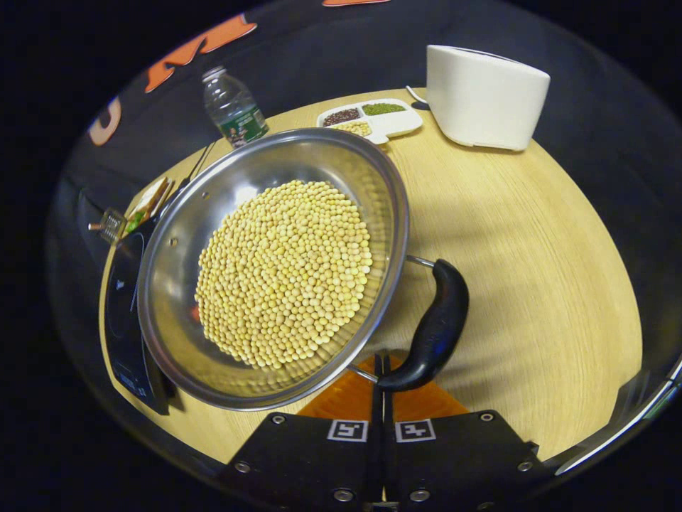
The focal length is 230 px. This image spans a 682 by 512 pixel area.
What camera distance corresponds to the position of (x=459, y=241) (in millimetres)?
172

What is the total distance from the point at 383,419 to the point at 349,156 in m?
0.204

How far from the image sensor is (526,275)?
0.138 meters

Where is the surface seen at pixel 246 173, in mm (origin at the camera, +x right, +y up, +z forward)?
(-113, 106, 232)

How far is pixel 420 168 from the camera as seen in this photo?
0.226 meters

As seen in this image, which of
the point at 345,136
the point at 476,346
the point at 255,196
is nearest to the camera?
the point at 476,346

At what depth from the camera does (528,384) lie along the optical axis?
0.098m

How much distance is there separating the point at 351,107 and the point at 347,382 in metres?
0.449

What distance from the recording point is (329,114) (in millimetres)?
341

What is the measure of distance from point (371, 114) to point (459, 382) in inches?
15.97

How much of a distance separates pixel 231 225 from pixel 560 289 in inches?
12.97

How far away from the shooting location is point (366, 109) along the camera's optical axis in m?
0.316

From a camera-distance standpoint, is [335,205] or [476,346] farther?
[335,205]

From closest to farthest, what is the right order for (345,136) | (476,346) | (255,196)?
(476,346), (345,136), (255,196)

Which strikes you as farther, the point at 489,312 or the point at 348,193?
the point at 348,193

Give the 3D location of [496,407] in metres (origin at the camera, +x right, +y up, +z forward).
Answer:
(0.104, -0.126, 0.099)

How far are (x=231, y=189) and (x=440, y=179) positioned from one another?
236mm

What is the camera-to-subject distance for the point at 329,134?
0.593ft

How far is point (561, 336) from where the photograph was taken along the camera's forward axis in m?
0.104

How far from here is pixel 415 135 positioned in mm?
263

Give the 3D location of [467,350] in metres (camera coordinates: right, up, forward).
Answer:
(0.086, -0.076, 0.130)

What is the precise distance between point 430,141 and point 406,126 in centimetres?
4.3
